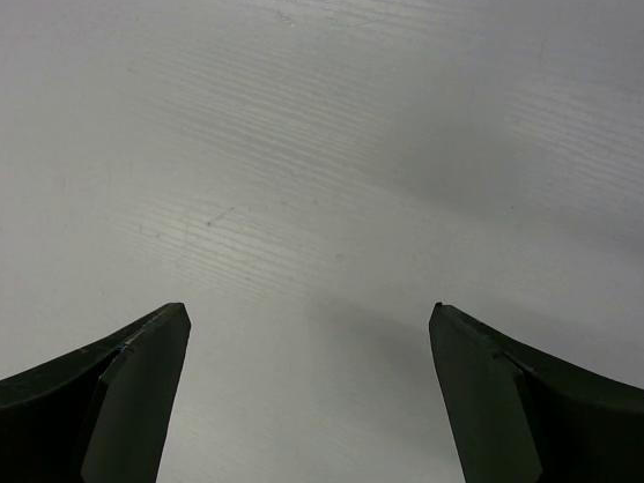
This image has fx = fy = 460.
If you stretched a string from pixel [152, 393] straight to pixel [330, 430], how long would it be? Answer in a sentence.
The estimated distance from pixel [330, 430] to pixel [152, 393] is 17.0 centimetres.
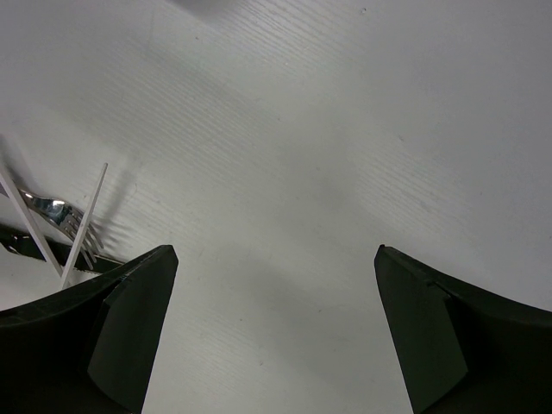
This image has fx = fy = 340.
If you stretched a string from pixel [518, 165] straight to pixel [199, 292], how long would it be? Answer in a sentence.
The estimated distance from pixel [199, 292] to pixel [518, 165] is 24.7 centimetres.
